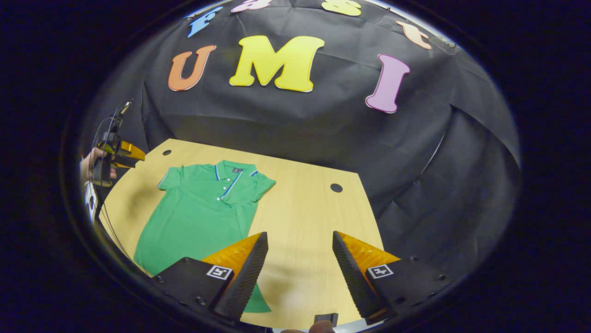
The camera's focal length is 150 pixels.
Pixel [241, 260] or the pale wooden table @ [304, 207], which one's closer?
pixel [241, 260]
So which is further, pixel [245, 222] or pixel [367, 250]?
pixel [245, 222]
What distance is pixel [302, 128] from the camera at (mm)?
583
Need to know if pixel [364, 188] is further from the camera than pixel [259, 212].
yes
quick q: pixel [183, 228] under 700mm from the cam?
yes
